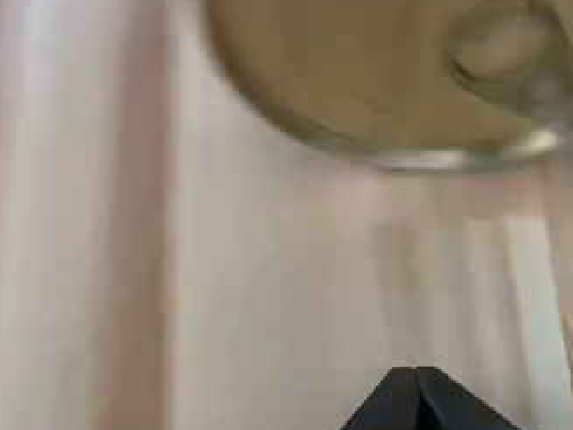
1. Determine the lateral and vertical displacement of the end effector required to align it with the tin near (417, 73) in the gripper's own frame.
right 0.2 centimeters, up 6.0 centimeters
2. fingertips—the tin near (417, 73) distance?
roughly 7.7 centimeters
